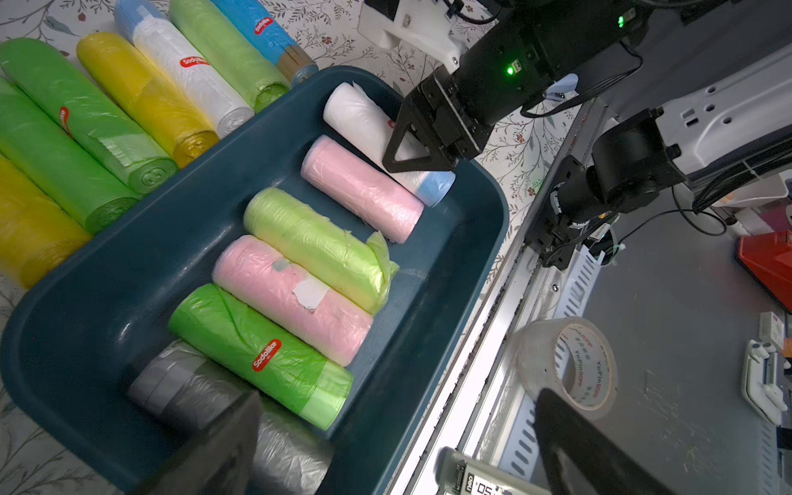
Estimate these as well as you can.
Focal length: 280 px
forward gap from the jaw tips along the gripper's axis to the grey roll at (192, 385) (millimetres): 72
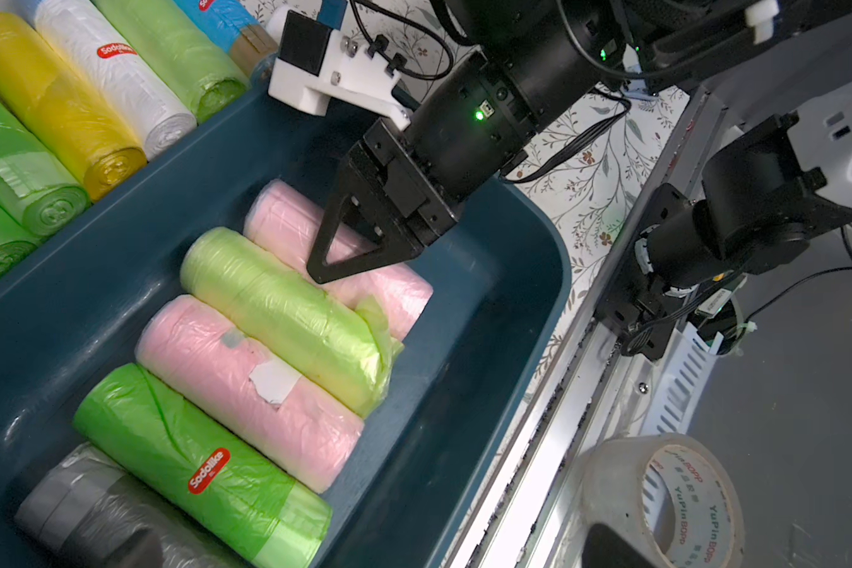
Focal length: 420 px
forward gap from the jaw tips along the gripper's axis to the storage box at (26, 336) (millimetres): 134
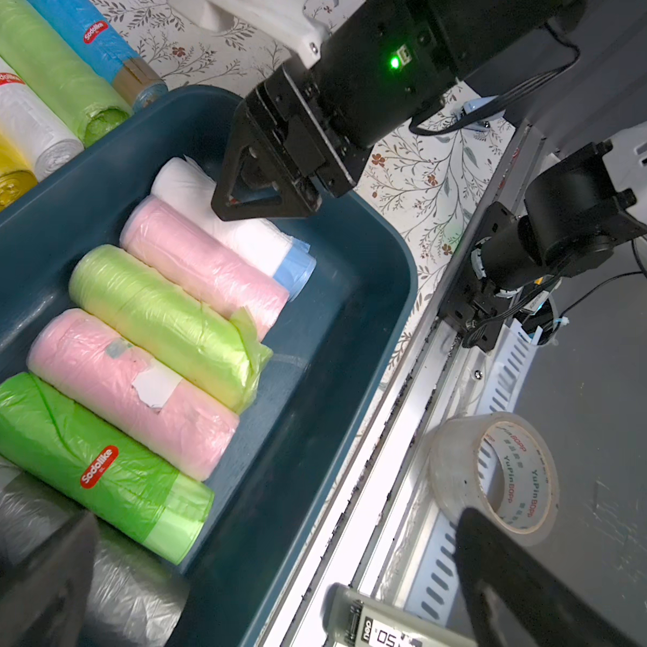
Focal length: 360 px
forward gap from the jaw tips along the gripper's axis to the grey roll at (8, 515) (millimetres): 68
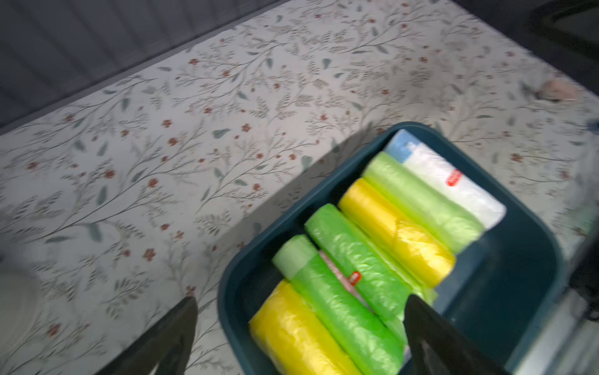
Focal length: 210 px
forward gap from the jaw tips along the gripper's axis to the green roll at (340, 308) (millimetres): 68
